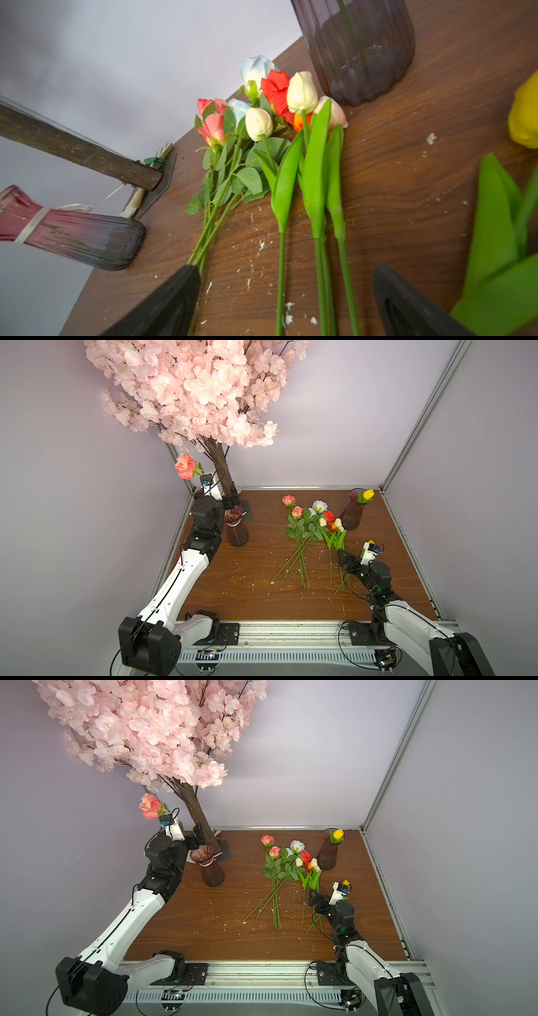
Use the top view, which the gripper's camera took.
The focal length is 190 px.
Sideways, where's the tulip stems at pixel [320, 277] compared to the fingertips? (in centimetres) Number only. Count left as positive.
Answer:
-2.8
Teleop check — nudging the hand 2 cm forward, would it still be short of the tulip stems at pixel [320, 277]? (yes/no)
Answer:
Yes
